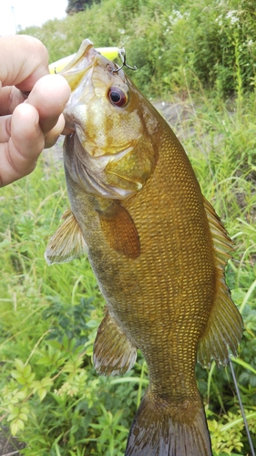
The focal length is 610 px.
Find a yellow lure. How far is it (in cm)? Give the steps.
Position in the image: (68, 58)
Opposite edges: (49, 67), (118, 49)
Apparent size = √((118 − 49)² + (67 − 49)²) = 71 px
Real size ≈ 4.2 cm
Distance from the camera = focal length × real size ÷ apparent size = 610 × 4.2 ÷ 71 = 36.1 cm
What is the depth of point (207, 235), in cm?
36.6
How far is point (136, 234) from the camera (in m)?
0.350
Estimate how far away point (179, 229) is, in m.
0.352
